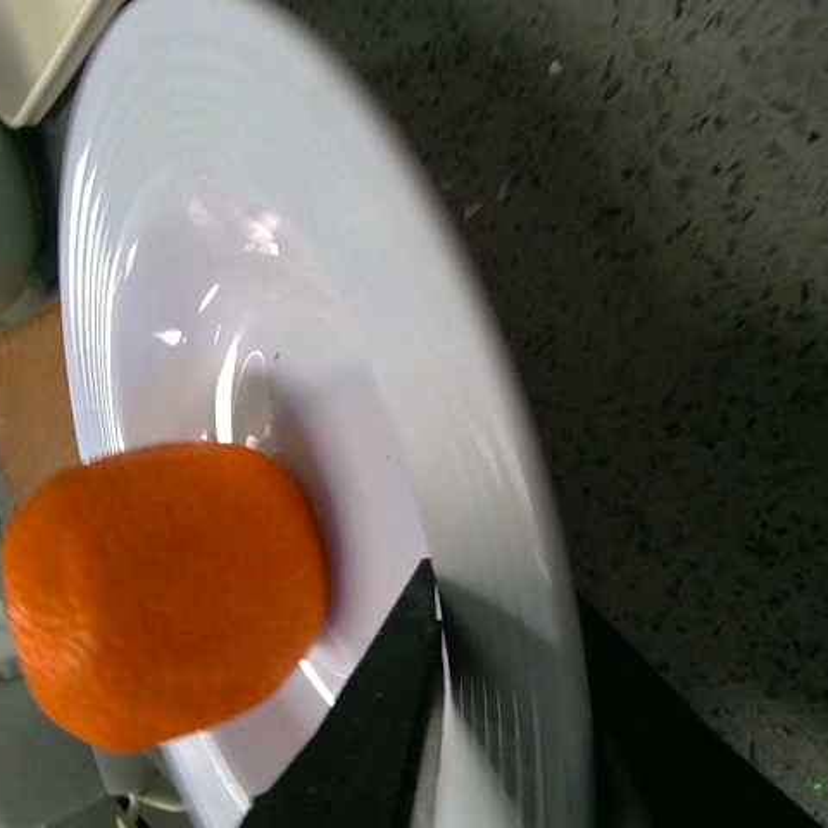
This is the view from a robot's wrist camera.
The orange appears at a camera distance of 13.2 centimetres.
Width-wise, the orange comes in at 6.3 centimetres.
